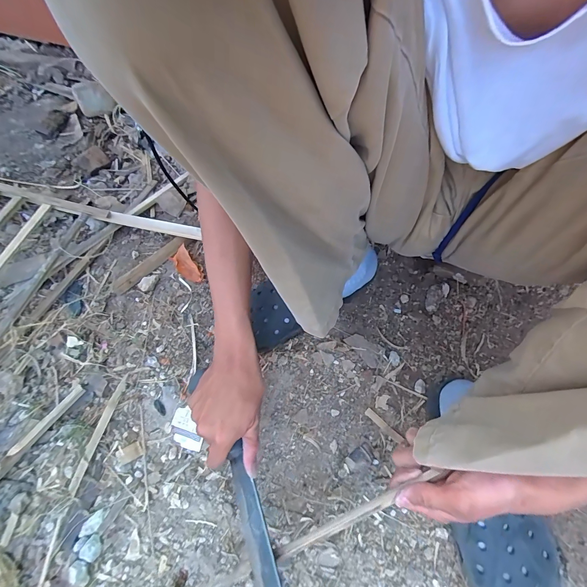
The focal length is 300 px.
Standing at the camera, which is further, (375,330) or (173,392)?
(375,330)

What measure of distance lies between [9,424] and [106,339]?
17.3cm

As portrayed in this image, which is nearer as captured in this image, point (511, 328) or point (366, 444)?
point (366, 444)

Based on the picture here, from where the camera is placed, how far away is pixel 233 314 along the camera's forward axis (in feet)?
1.308

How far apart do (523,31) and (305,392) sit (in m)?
0.457

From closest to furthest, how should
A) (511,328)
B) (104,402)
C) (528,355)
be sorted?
(528,355)
(104,402)
(511,328)

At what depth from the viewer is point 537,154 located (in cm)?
24.2

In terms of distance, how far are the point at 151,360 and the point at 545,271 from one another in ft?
1.760

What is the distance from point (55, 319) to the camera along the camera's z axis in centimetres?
52.7

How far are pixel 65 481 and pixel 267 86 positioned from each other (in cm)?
55.8

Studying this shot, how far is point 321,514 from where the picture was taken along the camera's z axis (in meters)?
0.419

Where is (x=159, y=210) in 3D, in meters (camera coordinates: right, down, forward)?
(-0.292, -0.181, 0.656)

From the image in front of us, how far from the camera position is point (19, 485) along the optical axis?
0.425m

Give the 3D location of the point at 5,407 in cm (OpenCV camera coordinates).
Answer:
(-44.3, 17.5, 46.5)

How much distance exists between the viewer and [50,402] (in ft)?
1.556

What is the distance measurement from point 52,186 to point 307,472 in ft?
2.518

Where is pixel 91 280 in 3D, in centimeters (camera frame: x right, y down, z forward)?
(-38.7, -2.6, 58.1)

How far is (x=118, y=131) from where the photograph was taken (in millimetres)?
732

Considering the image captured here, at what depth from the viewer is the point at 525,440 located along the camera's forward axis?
212 mm

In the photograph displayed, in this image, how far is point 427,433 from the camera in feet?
1.044

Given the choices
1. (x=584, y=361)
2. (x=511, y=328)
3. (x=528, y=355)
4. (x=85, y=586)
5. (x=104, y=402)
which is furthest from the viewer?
(x=511, y=328)

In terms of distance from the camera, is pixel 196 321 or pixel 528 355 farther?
pixel 196 321

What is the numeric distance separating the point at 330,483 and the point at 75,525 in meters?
0.346
